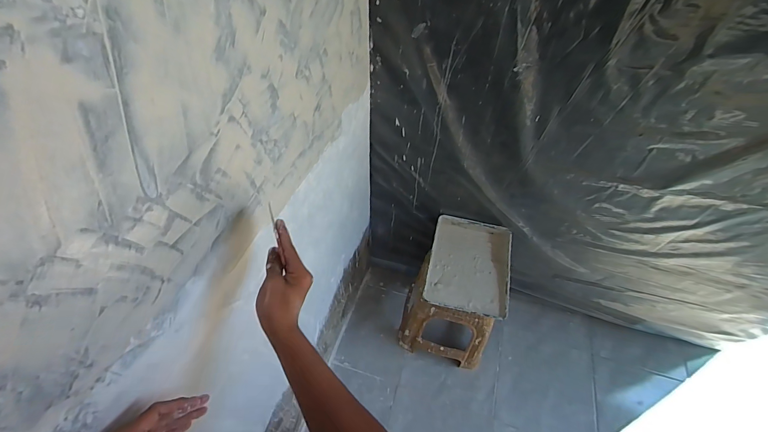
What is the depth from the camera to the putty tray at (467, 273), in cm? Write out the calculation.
Edges: (481, 222), (462, 311)
Actual size across the line of sight: about 32.5 cm
Apparent size = sqrt((481 - 462)^2 + (311 - 222)^2) = 91 px
Focal length: about 330 px
Depth = focal length * actual size / apparent size = 330 * 32.5 / 91 = 117.9 cm
